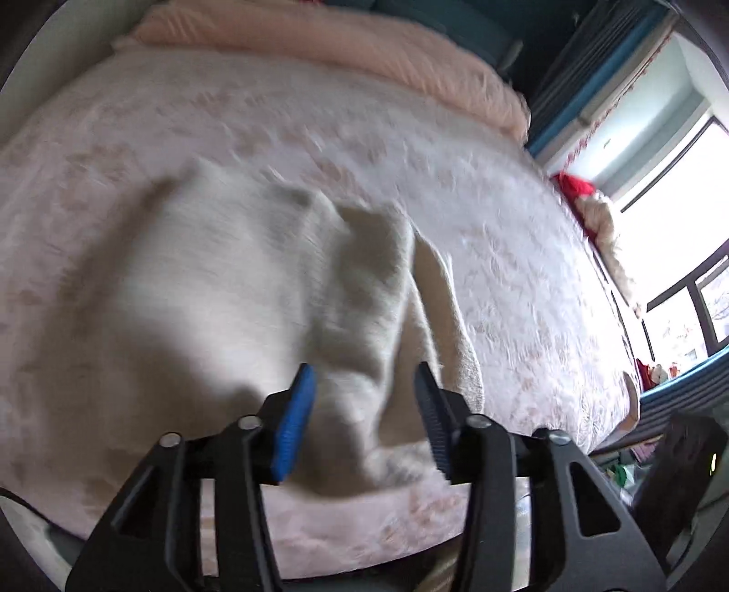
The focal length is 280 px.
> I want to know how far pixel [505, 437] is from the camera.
6.4 cm.
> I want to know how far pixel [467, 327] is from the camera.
32.0 cm.
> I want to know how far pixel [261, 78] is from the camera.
44.7 cm.
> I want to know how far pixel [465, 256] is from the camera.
38.9 cm.
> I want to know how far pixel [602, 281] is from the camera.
74.5 cm.
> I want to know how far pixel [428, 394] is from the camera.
9.9 cm.
